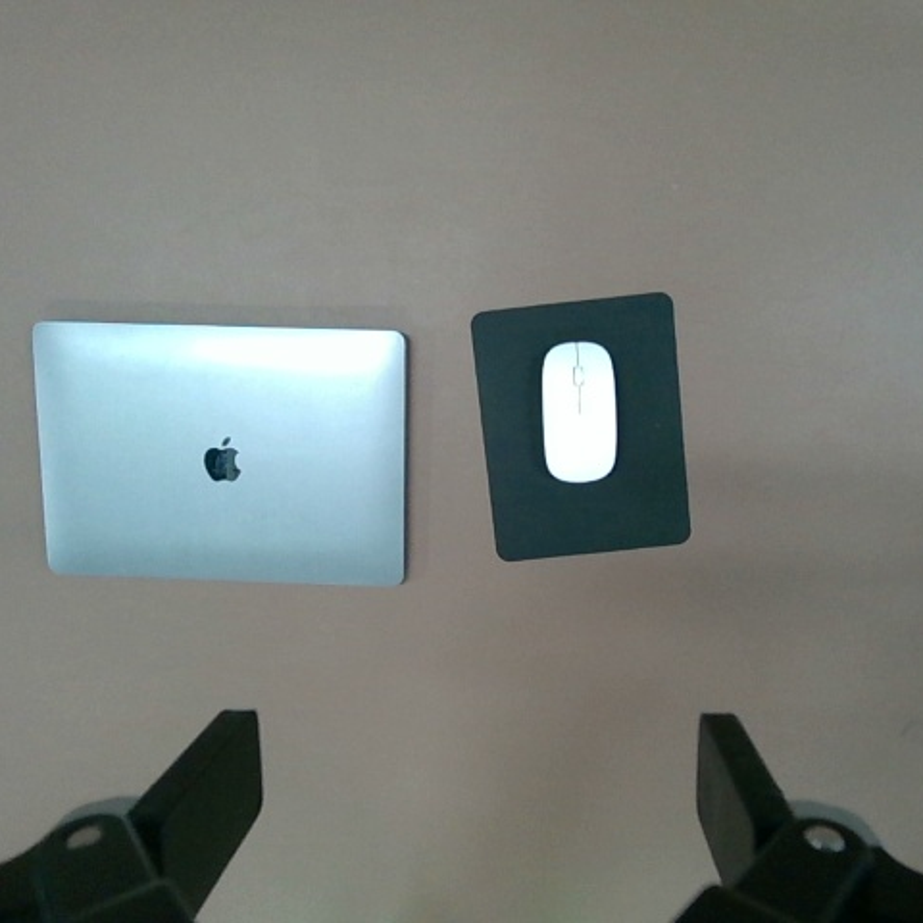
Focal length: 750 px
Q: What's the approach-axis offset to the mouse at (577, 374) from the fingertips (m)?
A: about 0.436m
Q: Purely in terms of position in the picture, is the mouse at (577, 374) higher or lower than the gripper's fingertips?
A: higher
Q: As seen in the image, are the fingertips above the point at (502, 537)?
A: no
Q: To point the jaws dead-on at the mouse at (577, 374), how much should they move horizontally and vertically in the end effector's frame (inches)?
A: 2.0in to the right, 3.9in up
